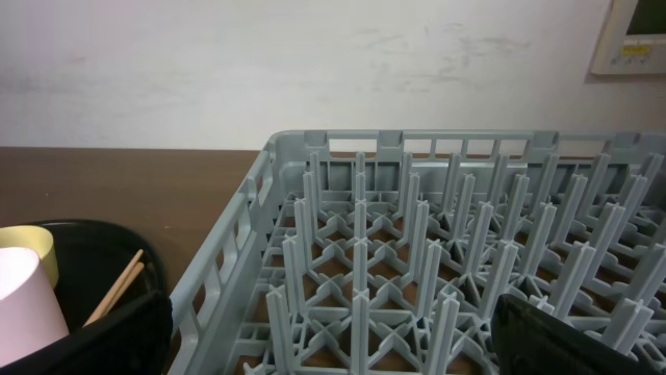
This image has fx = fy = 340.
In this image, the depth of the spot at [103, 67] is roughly 0.604 metres.
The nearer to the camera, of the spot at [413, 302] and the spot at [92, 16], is the spot at [413, 302].
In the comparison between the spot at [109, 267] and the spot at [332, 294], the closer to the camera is the spot at [332, 294].
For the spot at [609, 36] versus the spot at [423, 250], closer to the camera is the spot at [423, 250].
